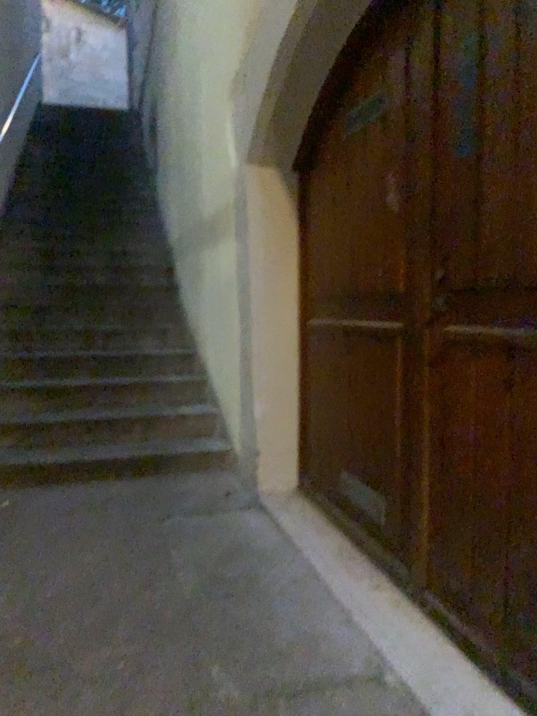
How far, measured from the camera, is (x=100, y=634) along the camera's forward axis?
182 centimetres

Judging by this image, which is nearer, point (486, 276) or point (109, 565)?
point (486, 276)

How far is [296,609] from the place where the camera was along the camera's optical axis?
1.95 metres

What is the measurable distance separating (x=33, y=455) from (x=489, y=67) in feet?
9.57

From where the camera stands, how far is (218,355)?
3.87m

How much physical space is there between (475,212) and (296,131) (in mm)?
1400

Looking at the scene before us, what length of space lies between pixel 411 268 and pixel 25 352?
313 cm

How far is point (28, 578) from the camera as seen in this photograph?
217 cm

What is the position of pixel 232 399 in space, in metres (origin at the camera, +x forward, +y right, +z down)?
(3.64, -0.21, 0.30)

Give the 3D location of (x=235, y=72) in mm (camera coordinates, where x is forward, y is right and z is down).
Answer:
(3264, -176, -1506)

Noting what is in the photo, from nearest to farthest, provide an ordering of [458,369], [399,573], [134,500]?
[458,369] → [399,573] → [134,500]

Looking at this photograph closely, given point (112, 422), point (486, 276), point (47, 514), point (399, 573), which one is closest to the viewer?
point (486, 276)

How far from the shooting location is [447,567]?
1.90 meters

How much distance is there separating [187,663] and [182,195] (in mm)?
3978

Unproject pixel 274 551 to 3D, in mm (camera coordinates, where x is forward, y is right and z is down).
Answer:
(2387, 27, 797)

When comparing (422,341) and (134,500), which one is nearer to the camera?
(422,341)

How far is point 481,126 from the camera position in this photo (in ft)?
5.48

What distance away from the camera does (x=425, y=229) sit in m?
1.96

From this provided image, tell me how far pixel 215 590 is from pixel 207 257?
248cm

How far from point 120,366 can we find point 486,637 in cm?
314

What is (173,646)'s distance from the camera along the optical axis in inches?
69.1

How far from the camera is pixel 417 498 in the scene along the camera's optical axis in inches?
81.6

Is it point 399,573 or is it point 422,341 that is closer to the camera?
point 422,341
